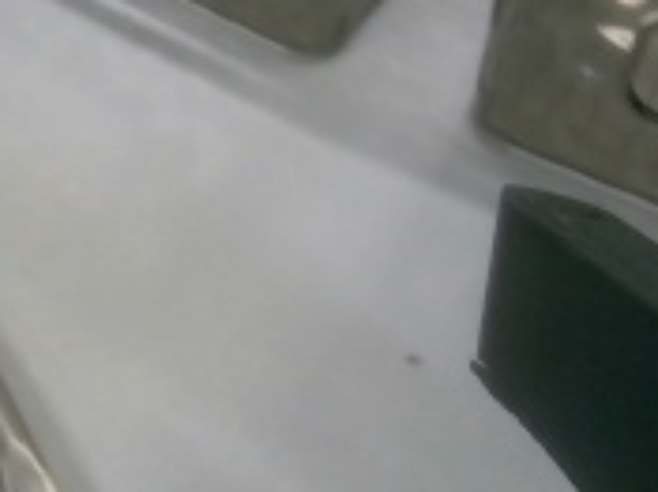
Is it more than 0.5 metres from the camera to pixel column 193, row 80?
no

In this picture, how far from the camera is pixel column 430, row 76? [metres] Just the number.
0.247

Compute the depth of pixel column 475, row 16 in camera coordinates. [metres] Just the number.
0.258

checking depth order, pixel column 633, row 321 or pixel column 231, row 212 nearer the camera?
pixel column 633, row 321

